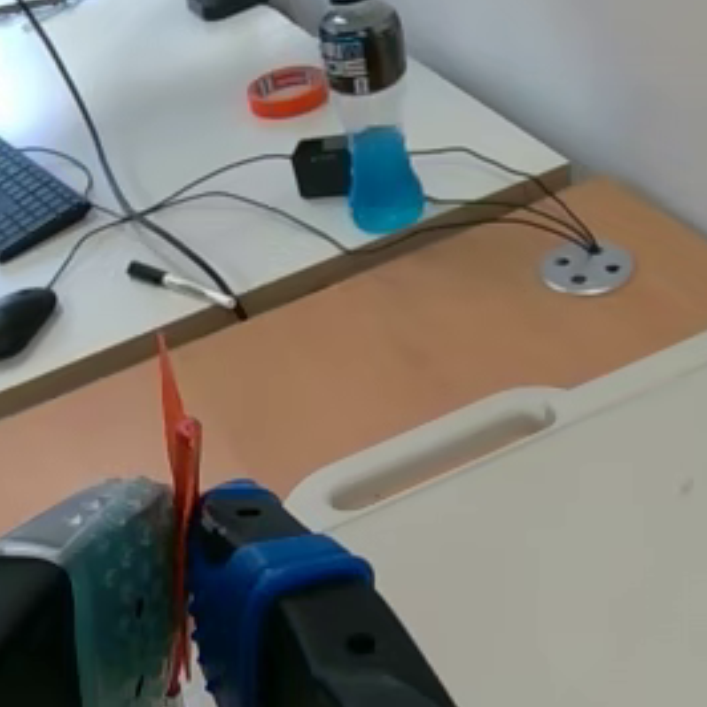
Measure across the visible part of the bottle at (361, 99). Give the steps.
Physical span ≈ 5.8 cm
Edge pixels: (335, 104), (403, 92)
Span in the image = √((403 - 335)² + (104 - 92)²) = 69 px
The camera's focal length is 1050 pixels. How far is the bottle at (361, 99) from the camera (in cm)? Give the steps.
Distance = focal length × physical span / span in the image = 1050 × 5.8 / 69 = 88.3 cm
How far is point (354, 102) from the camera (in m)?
0.877
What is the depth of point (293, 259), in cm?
94.6
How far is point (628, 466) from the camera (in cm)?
40.5
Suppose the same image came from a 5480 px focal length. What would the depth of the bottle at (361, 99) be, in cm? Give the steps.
Distance = focal length × physical span / span in the image = 5480 × 5.8 / 69 = 460.6 cm
